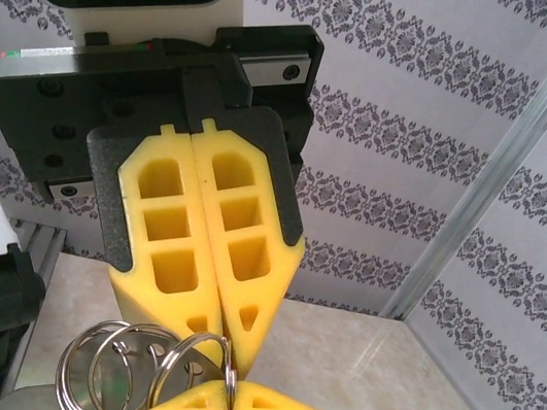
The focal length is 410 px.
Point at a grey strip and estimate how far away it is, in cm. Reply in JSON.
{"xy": [531, 127], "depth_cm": 71.9}
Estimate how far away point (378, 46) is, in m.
0.624
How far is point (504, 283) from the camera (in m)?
0.730
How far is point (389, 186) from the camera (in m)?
0.765
